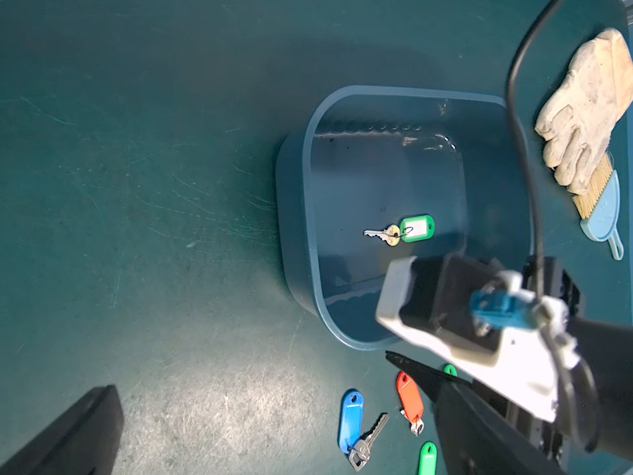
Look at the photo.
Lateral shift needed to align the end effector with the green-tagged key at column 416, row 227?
right: 13.1 centimetres

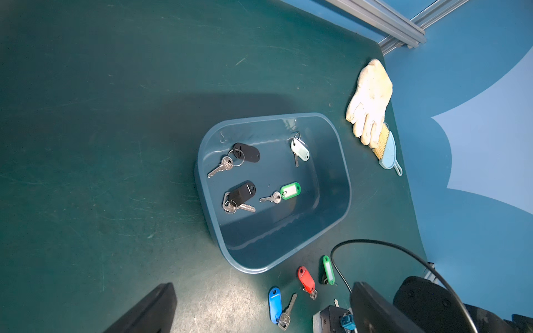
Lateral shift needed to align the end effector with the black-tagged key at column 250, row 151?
left: 2.0 centimetres

